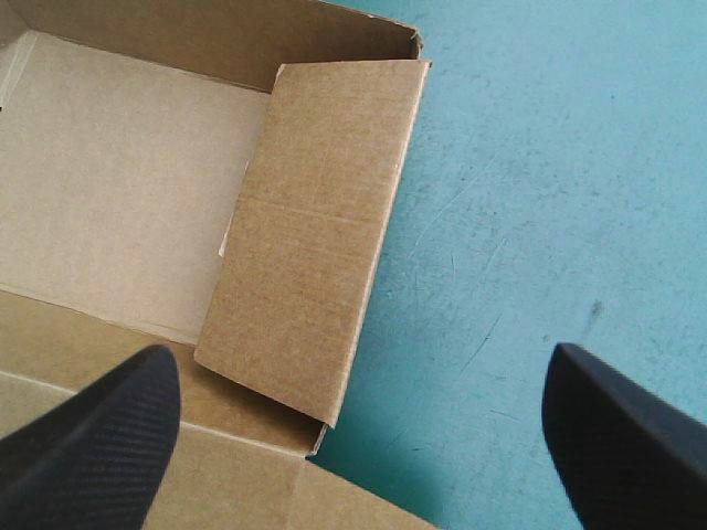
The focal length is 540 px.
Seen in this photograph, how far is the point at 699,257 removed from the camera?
0.358 metres

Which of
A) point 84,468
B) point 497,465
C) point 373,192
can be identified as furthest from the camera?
point 497,465

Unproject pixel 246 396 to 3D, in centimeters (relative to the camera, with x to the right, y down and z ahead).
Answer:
(-5.0, 7.5, 26.0)

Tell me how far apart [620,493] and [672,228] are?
320mm

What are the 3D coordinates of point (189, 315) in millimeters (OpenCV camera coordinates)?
(-105, 49, 353)

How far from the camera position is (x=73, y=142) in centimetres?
37.0

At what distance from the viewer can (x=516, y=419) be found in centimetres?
34.3

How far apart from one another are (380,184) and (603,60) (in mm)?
242

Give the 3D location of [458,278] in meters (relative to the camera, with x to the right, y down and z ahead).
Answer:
(0.070, 0.026, 0.358)

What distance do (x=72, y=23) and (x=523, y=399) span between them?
1.247ft

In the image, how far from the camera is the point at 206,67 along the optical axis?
0.369m

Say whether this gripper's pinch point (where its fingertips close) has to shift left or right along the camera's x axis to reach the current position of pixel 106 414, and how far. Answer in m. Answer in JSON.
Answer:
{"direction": "left", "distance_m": 0.042}

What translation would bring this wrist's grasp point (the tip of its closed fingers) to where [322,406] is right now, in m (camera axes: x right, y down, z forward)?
(-0.013, 0.035, 0.095)

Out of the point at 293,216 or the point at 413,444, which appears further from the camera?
the point at 413,444

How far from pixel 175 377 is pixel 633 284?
1.058ft

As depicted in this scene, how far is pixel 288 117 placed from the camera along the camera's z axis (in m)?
0.280

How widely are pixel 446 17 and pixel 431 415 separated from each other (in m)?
0.273

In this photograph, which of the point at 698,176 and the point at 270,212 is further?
the point at 698,176

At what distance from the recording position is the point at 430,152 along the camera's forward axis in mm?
372

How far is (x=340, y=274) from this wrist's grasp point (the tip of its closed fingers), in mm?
110

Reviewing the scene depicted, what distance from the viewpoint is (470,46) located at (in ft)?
1.264

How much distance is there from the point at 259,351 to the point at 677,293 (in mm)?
274

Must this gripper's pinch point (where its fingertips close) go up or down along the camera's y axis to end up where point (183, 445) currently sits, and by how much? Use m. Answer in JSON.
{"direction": "down", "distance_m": 0.046}

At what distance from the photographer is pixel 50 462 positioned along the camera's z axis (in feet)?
0.247

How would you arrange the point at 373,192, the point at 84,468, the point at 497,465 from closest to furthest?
the point at 84,468
the point at 373,192
the point at 497,465

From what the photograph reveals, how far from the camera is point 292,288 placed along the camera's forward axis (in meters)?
0.244

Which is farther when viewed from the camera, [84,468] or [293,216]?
[293,216]
